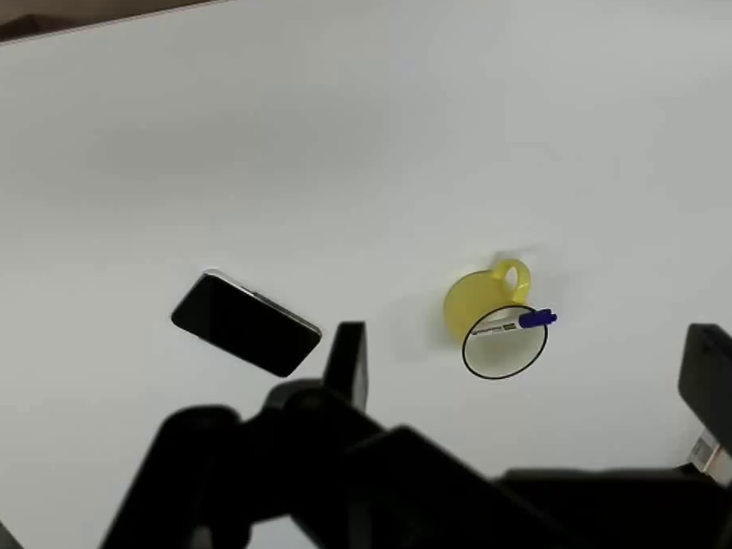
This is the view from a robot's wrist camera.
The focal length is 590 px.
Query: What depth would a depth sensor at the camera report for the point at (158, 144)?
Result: Measured from the camera, the point at (158, 144) is 53.7 centimeters away.
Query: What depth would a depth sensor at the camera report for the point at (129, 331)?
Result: Measured from the camera, the point at (129, 331) is 62.3 centimeters away.
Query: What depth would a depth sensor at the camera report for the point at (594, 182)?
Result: Measured from the camera, the point at (594, 182) is 64.1 centimeters away.
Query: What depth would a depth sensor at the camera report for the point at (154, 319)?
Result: Measured from the camera, the point at (154, 319) is 62.1 centimeters away.
